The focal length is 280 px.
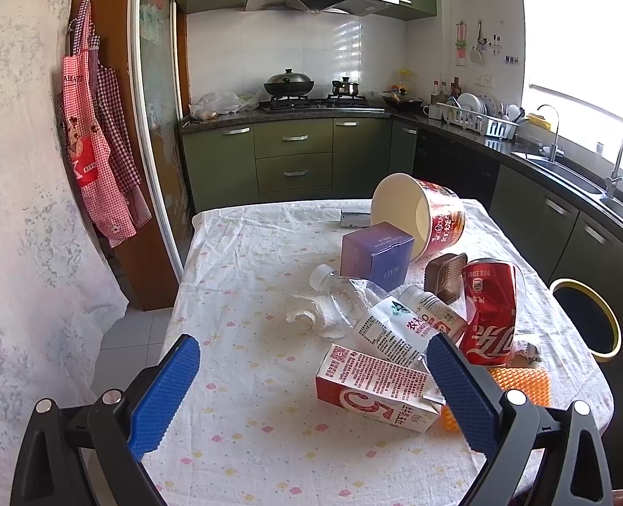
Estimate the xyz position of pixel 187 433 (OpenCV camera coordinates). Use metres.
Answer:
(-0.118, 0.171, 0.205)

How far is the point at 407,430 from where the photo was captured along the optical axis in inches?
8.30

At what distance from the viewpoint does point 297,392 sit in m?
0.252

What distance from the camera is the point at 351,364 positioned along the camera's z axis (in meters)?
0.223

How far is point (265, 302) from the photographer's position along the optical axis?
1.163 feet

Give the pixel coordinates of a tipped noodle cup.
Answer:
[421, 221]

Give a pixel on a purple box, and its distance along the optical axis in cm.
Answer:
(378, 255), 30.8 cm

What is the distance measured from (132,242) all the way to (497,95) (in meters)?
2.101

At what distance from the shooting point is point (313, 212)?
51.9 centimetres

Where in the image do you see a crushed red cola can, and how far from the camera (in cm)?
[489, 316], 22.9 cm

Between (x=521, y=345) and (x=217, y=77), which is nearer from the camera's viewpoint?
(x=521, y=345)

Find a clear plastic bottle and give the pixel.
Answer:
(380, 316)

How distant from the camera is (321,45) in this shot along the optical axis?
1.622 m

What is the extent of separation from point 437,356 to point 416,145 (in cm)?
154.7

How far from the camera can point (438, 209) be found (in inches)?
13.74

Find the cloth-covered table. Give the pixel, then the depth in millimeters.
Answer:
[239,416], 226 millimeters

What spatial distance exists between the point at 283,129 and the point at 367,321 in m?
1.435

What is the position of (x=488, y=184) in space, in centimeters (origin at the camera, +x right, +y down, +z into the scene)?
(73.9, -29.1, 97.2)

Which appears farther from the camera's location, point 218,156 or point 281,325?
point 218,156

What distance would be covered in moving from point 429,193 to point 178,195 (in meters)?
1.259

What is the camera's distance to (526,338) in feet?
0.814

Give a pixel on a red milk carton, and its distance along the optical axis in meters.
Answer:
[376, 389], 0.202 meters

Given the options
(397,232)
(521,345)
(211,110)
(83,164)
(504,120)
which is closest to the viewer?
(521,345)
